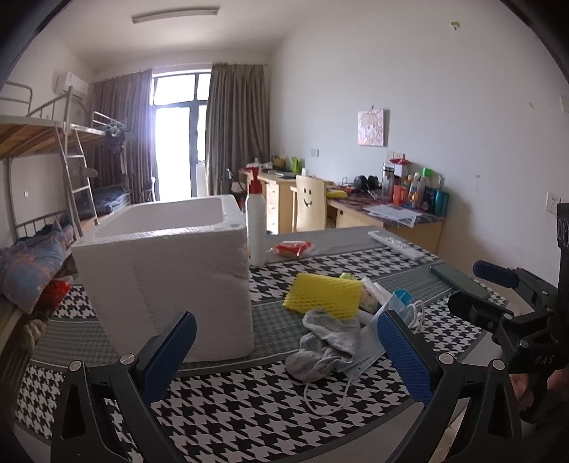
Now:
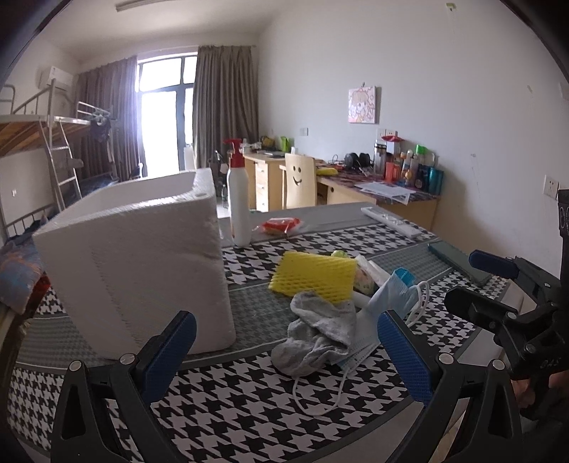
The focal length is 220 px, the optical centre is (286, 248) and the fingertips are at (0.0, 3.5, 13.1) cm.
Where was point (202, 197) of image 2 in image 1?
[236, 227]
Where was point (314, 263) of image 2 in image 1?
[324, 283]
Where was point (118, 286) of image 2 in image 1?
[155, 298]
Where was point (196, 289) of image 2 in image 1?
[226, 303]
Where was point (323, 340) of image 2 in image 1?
[331, 350]
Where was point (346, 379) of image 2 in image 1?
[350, 385]
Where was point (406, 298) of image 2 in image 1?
[404, 315]
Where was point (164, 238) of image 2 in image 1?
[202, 260]
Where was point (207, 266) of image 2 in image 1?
[236, 285]
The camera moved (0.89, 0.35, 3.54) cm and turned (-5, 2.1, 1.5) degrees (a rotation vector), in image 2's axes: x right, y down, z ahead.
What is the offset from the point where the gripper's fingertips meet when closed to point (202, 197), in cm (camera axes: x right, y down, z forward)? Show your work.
Match in image 1: (236, 227)
Lens distortion: too large to triangulate
Depth by eye ≈ 13.8 cm
Right of the camera ≈ -5.7 cm
Down from the camera ≈ -3.5 cm
Offset = (right, down, depth) - fingertips = (-5.7, -3.5, 13.8) - (0.0, 3.5, 13.1) = (-5.7, -7.0, 0.7) cm
Between the fingers? no
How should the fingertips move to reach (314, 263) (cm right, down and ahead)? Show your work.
Match in image 1: (324, 283)
Lens distortion: small
Corrected for the turn = (324, 283) rotated by (5, -2.1, -1.5) degrees = (316, 263)
Shift in x = 316 - 314 = 2 px, too small to triangulate
Depth by eye ≈ 30.2 cm
Right of the camera = (x - centre x) * depth / focal length = (314 - 286) * 30.2 / 220 = 3.8 cm
Down from the camera = (y - centre y) * depth / focal length = (263 - 248) * 30.2 / 220 = 2.1 cm
Offset = (right, down, depth) - fingertips = (3.8, 2.1, 30.2) - (0.0, 3.5, 13.1) = (3.8, -1.4, 17.1) cm
Between the fingers? no
